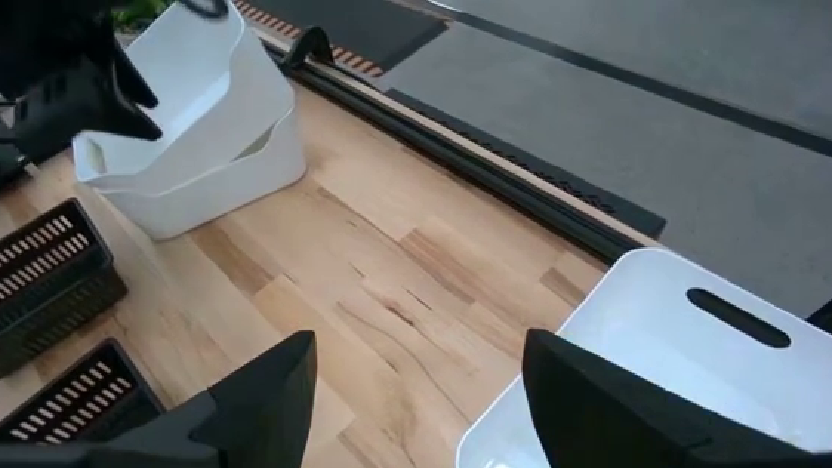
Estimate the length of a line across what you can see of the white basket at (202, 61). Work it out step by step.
Actual span ≈ 18.4 cm
Edges: (88, 184), (255, 37)
Apparent span = √((255 - 88)² + (184 - 37)²) = 222 px
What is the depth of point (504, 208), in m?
0.444
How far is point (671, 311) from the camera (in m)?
0.324
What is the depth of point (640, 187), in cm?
144.2
